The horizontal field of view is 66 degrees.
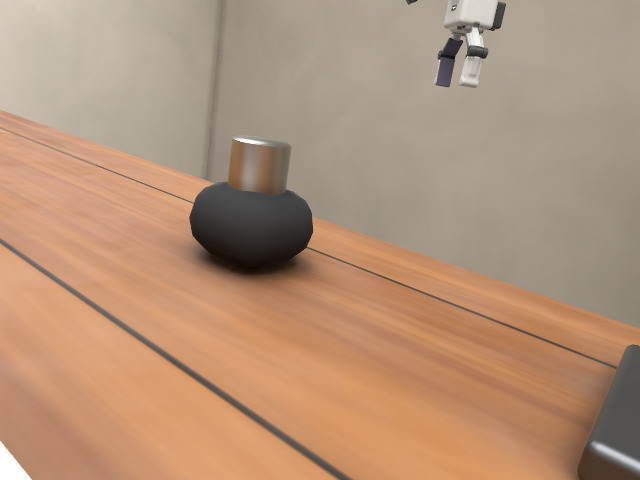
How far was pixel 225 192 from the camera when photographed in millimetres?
210

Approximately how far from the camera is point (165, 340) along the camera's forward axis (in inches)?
5.90

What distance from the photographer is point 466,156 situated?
72.81 inches

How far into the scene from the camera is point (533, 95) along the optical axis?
5.516 feet

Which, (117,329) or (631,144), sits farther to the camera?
(631,144)

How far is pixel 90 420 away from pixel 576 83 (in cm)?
181.0

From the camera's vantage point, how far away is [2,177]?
302 mm

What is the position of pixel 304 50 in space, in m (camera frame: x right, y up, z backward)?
(-0.070, 0.854, -2.237)

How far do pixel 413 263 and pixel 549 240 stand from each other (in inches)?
64.04

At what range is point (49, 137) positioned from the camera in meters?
0.466

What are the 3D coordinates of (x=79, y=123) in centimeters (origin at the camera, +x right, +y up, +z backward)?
(-103.1, 49.9, -212.8)

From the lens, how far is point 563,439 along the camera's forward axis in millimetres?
133

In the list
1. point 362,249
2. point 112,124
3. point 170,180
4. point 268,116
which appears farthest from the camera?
point 268,116

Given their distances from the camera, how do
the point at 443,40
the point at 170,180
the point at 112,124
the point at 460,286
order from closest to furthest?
the point at 460,286 → the point at 170,180 → the point at 443,40 → the point at 112,124

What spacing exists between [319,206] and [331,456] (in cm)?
219.9

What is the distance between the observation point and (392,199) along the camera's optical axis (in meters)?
2.064

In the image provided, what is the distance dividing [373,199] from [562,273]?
2.585ft

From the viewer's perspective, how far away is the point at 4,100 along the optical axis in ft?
6.176

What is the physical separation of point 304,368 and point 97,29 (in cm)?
232.5

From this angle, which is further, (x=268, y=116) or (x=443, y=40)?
(x=268, y=116)

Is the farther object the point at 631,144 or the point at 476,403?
the point at 631,144

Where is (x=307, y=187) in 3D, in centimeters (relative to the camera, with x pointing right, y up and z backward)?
(-5.9, 24.6, -233.1)

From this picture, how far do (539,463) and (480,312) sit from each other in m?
0.094
